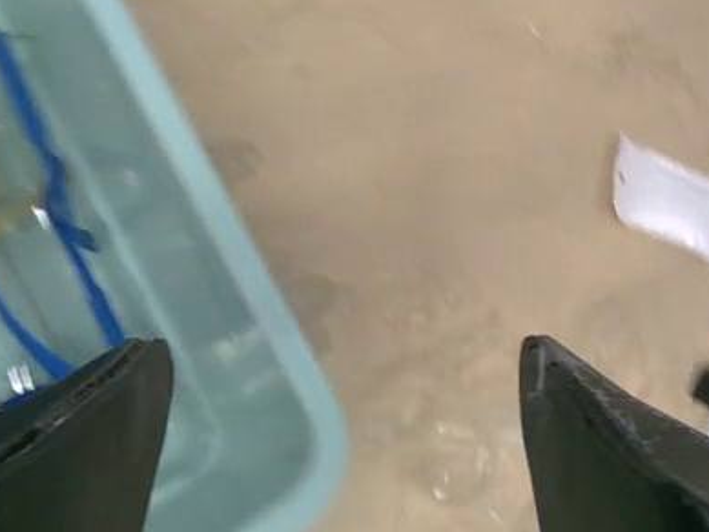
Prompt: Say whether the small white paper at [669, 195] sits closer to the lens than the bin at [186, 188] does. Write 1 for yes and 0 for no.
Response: 0

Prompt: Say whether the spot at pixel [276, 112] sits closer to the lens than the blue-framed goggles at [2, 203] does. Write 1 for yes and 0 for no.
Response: 0

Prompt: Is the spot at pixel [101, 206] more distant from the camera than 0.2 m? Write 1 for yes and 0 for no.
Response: 1

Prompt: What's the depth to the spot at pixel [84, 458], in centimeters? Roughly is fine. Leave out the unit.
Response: 11

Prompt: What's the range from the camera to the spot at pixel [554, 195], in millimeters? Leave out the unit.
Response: 494

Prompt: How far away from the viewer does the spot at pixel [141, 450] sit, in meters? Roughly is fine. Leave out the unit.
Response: 0.13

